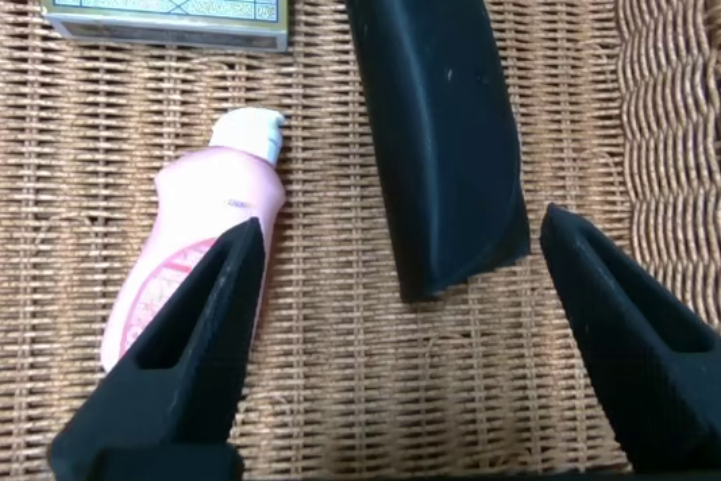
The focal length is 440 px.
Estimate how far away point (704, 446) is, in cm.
6.4
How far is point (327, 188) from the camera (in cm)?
21.1
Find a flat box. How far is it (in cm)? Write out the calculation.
Pixel: (165, 20)
Edge pixels: (51, 25), (288, 25)
Size in the image = 288 − 51 = 237 px
True size ≈ 9.9 cm
Depth = focal length × true size ÷ size in the image = 440 × 9.9 ÷ 237 = 18.4 cm
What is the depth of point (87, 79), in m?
0.193
